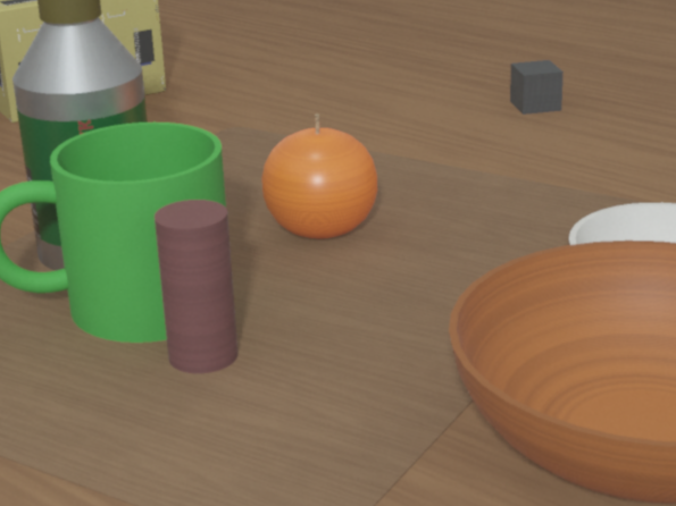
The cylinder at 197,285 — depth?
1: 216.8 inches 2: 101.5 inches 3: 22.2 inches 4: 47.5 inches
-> 3
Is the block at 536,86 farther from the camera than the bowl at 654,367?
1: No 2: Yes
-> 2
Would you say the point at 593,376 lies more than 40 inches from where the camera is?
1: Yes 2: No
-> 2
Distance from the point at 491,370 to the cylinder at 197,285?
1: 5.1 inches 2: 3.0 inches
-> 1
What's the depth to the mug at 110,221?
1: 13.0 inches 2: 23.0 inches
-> 2
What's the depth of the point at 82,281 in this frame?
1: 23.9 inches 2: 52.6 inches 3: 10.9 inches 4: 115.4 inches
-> 1
